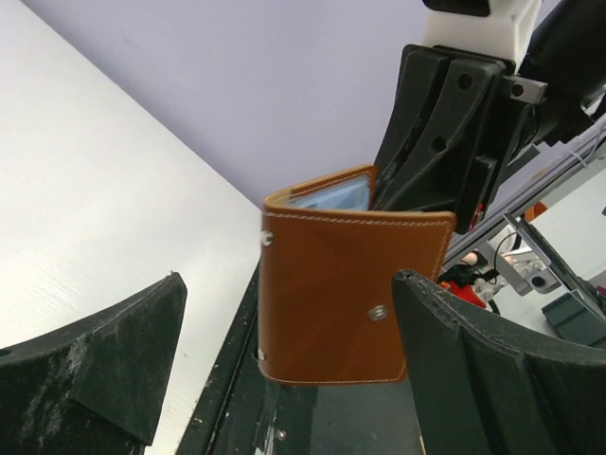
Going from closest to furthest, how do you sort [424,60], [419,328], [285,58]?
[419,328] → [424,60] → [285,58]

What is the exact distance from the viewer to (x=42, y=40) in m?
0.65

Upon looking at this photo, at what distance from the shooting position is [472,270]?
3.195 feet

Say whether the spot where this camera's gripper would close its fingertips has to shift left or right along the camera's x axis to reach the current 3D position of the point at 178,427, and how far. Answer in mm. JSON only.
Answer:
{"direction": "left", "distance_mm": 118}

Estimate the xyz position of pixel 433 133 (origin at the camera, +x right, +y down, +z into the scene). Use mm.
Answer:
(68, -53, 197)

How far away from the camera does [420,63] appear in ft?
0.65

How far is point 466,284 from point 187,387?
4.282ft

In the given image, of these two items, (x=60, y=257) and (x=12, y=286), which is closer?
(x=12, y=286)

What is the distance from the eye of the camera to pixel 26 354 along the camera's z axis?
6.9 centimetres

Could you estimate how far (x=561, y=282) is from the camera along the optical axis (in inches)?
23.44

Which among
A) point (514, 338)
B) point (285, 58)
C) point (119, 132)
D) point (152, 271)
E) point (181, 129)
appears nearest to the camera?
point (514, 338)

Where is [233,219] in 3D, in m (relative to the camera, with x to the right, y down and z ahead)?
(-0.136, -0.024, 0.702)

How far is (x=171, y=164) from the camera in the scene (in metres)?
0.68

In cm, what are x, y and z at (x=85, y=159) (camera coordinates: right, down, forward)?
(-31.1, -10.2, 51.9)

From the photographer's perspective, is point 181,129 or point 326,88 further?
point 181,129

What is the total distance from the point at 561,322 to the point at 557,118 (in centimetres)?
282.0

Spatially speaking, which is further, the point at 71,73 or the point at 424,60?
the point at 71,73

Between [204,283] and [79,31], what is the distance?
0.59m

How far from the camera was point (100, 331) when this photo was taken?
8.8 cm

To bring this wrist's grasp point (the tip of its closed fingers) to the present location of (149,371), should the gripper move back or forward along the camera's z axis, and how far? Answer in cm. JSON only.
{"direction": "back", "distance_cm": 3.3}

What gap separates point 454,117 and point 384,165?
0.04 meters

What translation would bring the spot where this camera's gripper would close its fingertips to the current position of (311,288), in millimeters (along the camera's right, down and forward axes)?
(9, 6, 15)

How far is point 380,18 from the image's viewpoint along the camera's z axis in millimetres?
659

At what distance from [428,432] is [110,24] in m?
0.86

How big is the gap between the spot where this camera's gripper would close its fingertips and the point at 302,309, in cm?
2.6

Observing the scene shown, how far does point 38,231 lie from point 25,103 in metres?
0.23

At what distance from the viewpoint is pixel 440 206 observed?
0.22m
